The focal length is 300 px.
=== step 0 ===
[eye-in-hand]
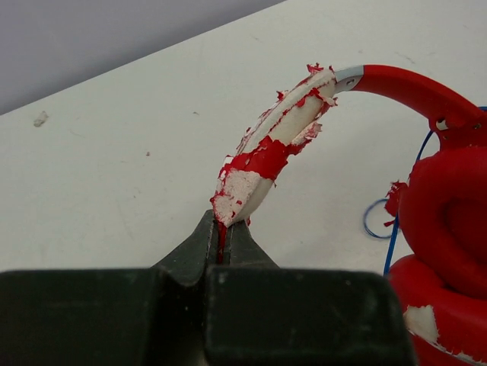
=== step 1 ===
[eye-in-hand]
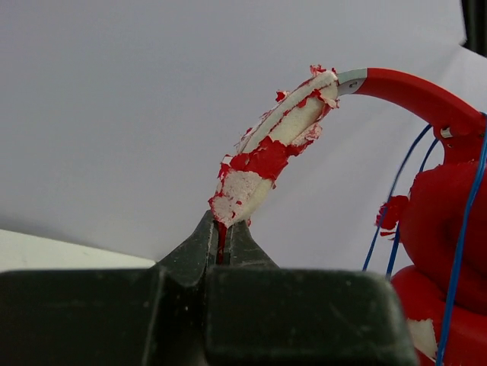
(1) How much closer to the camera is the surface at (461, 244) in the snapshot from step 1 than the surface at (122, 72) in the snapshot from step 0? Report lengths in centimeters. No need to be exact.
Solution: 36cm
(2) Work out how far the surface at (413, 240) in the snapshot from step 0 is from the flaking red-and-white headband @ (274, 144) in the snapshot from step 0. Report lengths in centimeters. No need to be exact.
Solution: 10cm
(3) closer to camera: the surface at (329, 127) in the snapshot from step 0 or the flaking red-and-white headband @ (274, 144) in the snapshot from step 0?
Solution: the flaking red-and-white headband @ (274, 144) in the snapshot from step 0
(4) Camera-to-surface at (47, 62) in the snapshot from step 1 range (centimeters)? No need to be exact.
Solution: 42cm
